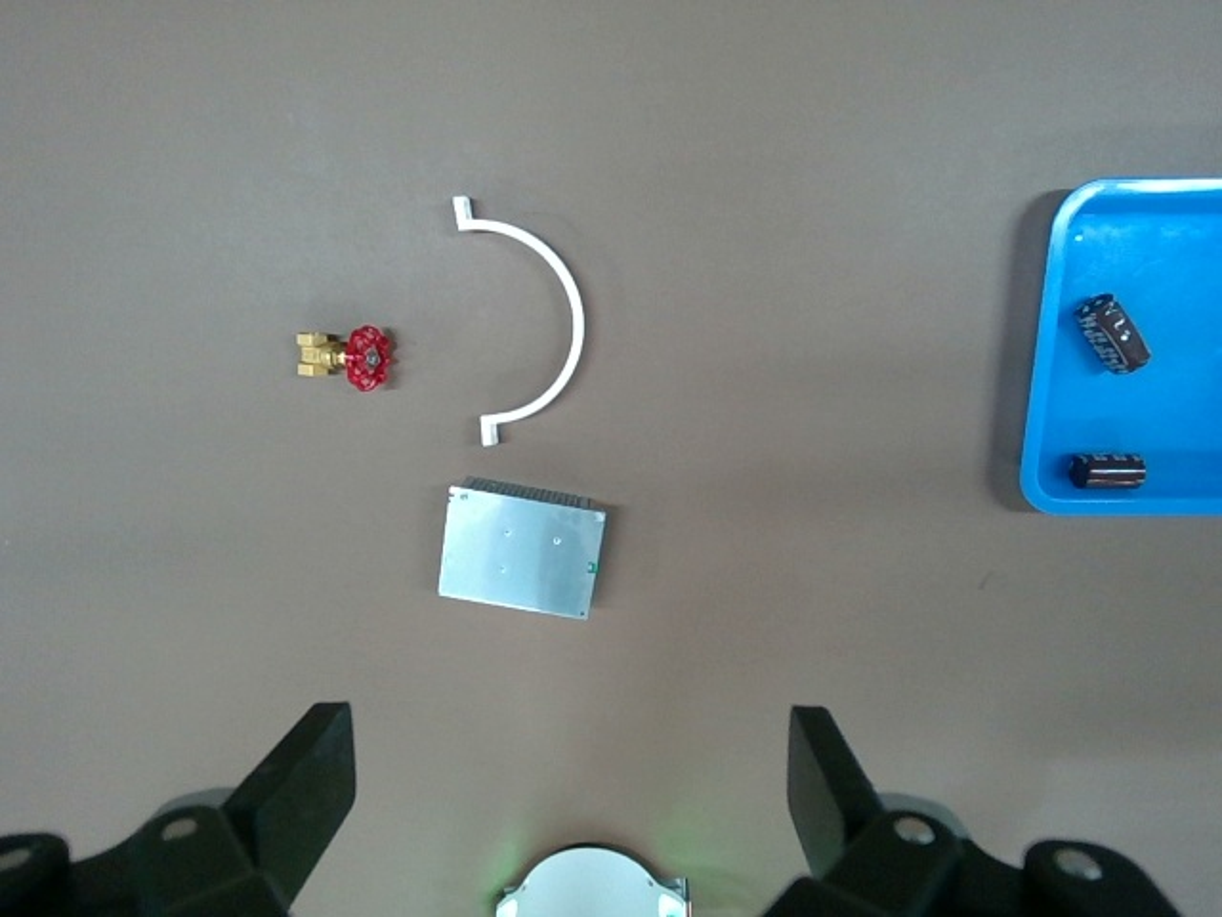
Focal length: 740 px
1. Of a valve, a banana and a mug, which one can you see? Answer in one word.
Valve
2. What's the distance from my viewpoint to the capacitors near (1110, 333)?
575 millimetres.
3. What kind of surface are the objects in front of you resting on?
They are on a plain, flat, grey-brown surface.
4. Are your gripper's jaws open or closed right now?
The jaws are open, with a wide gap between them.
